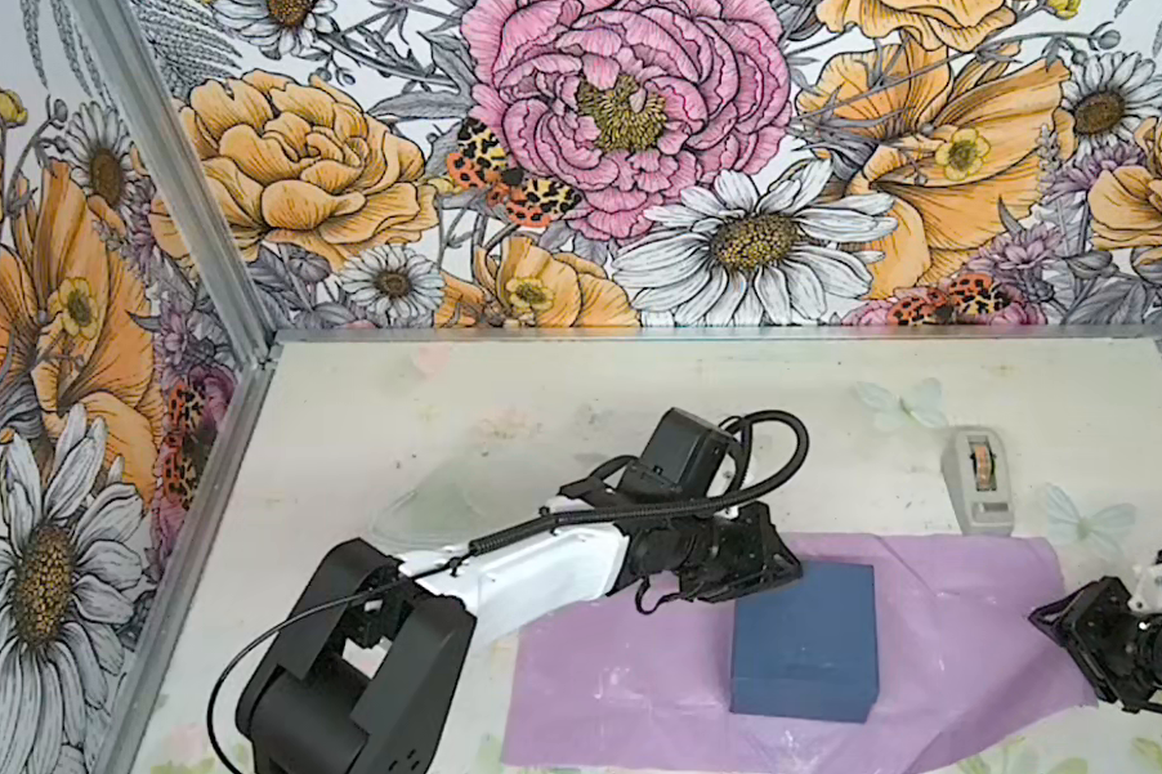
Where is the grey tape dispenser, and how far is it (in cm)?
(975, 456), 106.1 cm
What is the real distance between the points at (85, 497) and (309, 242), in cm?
40.5
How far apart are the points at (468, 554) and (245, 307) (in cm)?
79.8
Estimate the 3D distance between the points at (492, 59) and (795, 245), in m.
0.412
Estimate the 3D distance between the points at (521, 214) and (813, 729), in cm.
66.1
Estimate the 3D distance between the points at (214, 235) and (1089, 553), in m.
1.041
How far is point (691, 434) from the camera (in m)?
0.752
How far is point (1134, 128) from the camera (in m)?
1.074
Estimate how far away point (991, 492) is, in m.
1.049
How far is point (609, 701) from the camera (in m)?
0.930
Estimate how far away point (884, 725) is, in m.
0.911
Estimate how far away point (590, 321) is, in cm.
129.4
